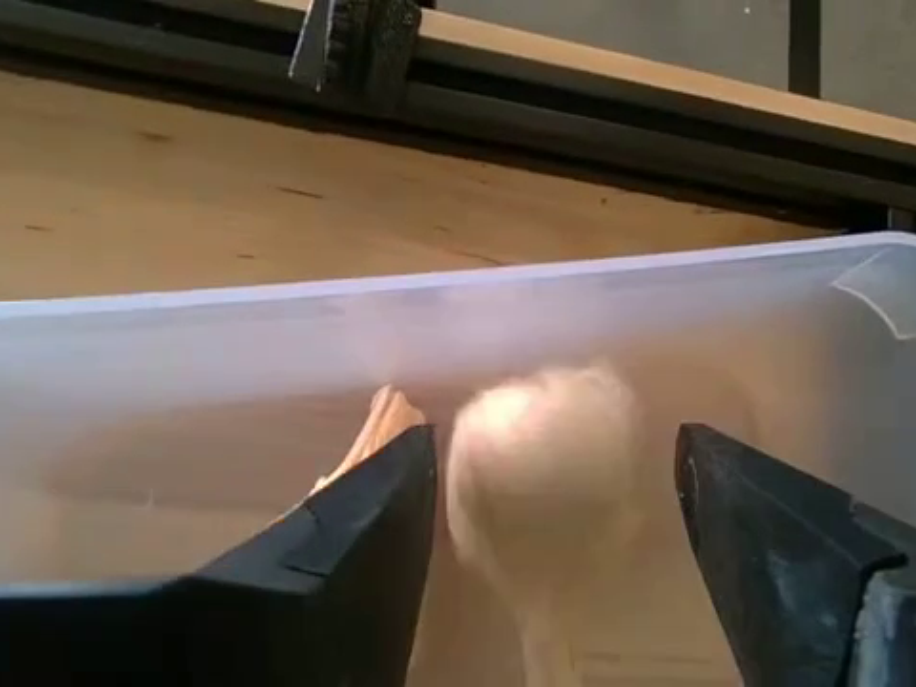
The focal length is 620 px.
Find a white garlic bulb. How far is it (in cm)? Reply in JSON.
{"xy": [546, 479], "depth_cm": 14.2}
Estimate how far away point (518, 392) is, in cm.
14.2
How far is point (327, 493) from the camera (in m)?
0.076
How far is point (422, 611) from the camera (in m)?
0.135
